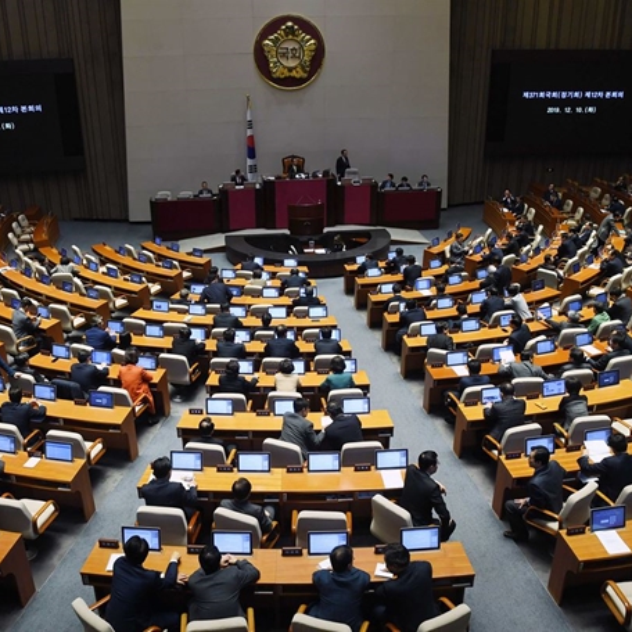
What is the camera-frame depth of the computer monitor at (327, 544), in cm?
557.4
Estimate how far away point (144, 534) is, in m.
5.684
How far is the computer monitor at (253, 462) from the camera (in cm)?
676.2
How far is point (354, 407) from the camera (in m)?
7.969
